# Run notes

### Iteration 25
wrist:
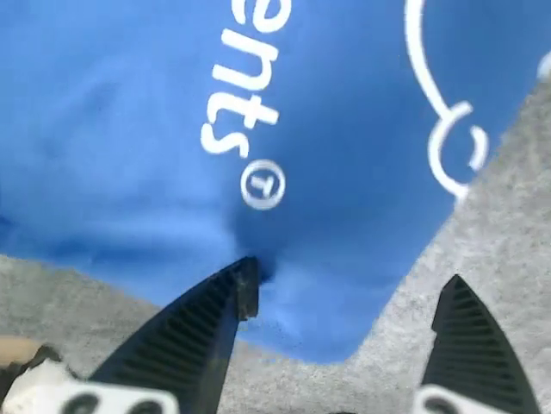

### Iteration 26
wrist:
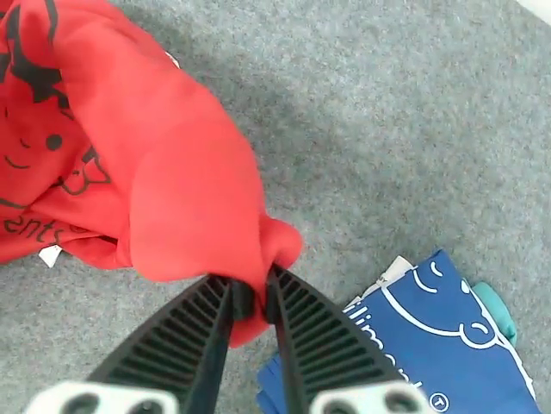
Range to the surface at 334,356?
9.0cm
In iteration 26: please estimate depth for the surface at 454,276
27.6cm
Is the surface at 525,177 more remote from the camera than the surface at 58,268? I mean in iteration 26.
yes
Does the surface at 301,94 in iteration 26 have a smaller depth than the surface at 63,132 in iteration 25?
no
